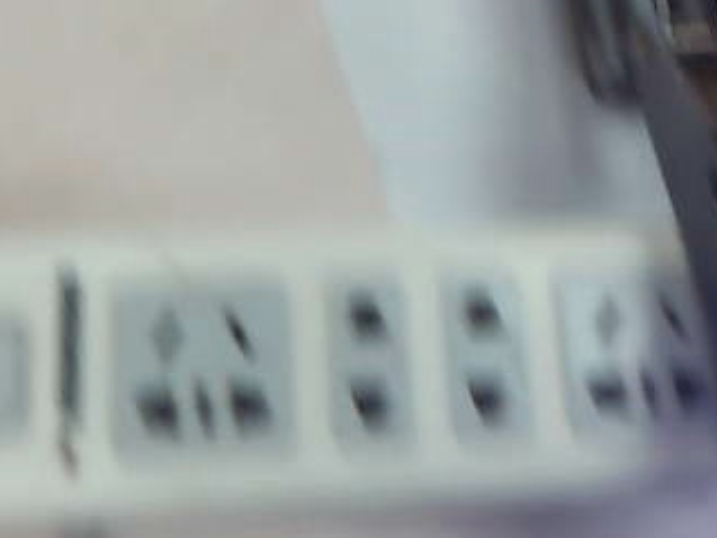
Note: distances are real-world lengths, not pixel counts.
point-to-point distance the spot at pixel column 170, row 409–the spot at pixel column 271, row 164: 7.5 centimeters
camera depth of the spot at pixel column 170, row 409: 18.9 centimeters
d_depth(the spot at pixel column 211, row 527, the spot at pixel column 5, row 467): 4.5 centimeters
